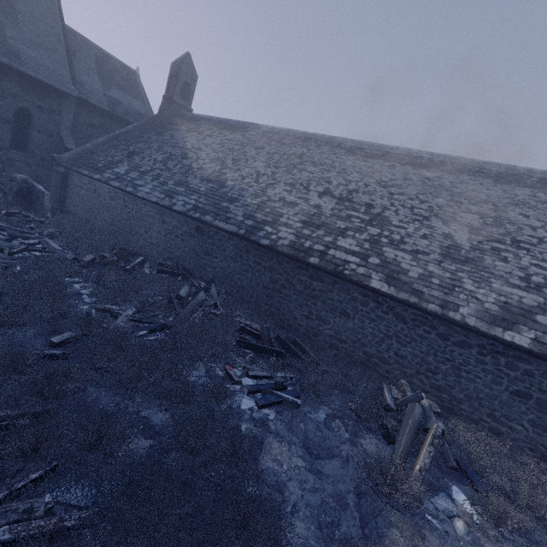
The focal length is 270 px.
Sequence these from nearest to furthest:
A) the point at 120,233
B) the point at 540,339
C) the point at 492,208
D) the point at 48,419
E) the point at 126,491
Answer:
the point at 126,491
the point at 48,419
the point at 540,339
the point at 492,208
the point at 120,233

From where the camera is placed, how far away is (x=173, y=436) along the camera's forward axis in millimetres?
4461

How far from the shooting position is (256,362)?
6.99 metres

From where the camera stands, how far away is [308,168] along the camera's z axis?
531 inches

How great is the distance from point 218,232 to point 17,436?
8.83 metres

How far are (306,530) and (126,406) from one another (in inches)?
136

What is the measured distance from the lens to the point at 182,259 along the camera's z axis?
12.4 metres

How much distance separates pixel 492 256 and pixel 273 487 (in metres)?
9.10

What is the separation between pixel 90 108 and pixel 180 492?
2399 cm

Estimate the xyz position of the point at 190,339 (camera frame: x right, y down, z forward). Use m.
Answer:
(-2.18, 1.73, 7.16)

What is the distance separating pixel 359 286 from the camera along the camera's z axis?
335 inches

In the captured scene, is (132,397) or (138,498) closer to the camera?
(138,498)

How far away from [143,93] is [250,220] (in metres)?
20.8

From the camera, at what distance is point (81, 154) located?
57.5ft

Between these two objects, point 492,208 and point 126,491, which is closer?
point 126,491

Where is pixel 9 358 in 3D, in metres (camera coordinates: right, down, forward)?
(-4.33, 1.40, 4.49)

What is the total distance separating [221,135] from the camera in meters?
17.2

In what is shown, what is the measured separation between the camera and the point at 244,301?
35.6 feet

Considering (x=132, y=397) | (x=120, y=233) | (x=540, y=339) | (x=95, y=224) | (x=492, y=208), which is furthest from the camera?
(x=95, y=224)

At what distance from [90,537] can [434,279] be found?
29.6ft

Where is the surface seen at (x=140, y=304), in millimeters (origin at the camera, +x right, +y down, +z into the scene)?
(-4028, 945, 8289)

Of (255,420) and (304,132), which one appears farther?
(304,132)

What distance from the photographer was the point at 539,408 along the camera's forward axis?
22.0 ft
